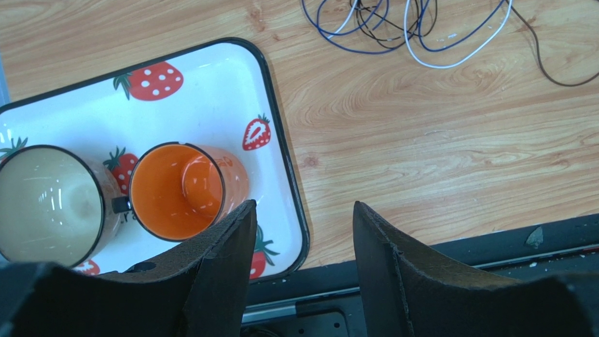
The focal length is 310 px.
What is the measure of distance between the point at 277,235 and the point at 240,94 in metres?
0.16

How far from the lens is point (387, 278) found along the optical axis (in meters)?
0.09

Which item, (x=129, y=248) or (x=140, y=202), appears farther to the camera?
(x=129, y=248)

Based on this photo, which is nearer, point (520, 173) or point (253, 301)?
point (520, 173)

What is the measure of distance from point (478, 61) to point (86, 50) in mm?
445

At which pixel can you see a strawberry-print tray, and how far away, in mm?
(210,74), 352 mm

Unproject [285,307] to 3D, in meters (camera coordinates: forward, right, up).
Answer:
(0.354, -0.016, -0.158)

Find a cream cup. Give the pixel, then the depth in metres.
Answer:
(44,204), 0.350 metres

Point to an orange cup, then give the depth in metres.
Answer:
(178, 190), 0.344 metres

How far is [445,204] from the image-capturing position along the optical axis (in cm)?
32.8

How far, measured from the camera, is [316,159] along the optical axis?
0.34 m

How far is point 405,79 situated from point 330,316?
26.8cm

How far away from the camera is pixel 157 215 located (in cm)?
29.7

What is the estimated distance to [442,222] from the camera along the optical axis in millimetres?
329

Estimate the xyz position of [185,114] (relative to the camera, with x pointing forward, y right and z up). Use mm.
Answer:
(360, -130, 61)

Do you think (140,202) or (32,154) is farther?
(32,154)

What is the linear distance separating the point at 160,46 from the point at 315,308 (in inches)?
13.67

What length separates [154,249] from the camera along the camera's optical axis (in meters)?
0.37

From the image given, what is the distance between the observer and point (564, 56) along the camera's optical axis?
1.011 feet

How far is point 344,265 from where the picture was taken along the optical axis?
1.144 ft
